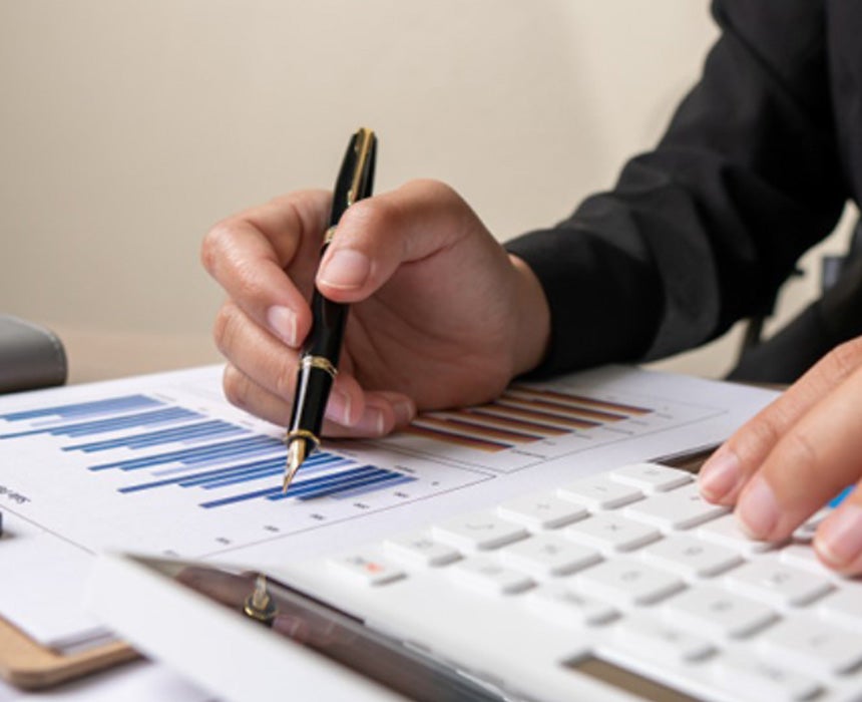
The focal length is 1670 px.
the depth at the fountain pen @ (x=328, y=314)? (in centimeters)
About 55.7 centimeters
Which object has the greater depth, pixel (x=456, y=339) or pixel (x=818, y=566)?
Pixel (x=456, y=339)
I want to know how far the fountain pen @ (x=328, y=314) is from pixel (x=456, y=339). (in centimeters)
About 9.1 centimeters
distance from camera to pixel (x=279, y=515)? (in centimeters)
About 47.6 centimeters
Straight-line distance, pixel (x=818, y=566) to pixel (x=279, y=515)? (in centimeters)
About 15.4 centimeters
